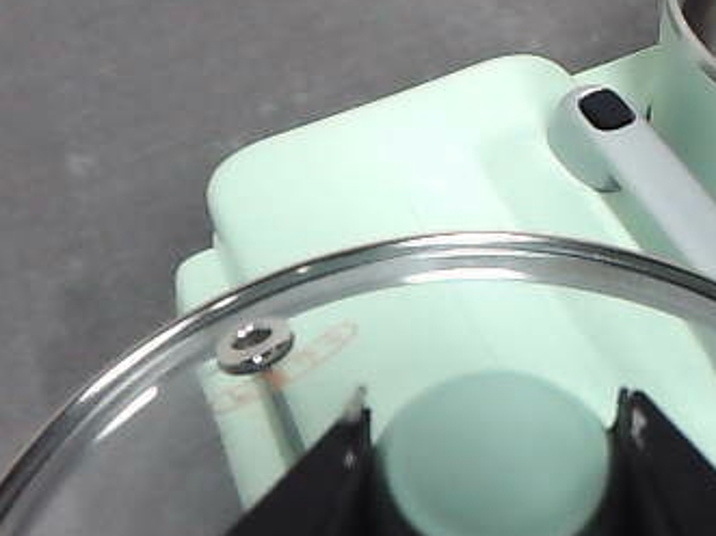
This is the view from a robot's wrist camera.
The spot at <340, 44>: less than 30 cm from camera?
Nope
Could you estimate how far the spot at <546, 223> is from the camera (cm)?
37.6 cm
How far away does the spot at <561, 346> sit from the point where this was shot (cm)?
19.4 cm
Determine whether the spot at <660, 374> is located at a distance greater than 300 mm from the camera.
Nope
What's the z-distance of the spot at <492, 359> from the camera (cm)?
19.3 cm
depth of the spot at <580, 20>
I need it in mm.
568 mm
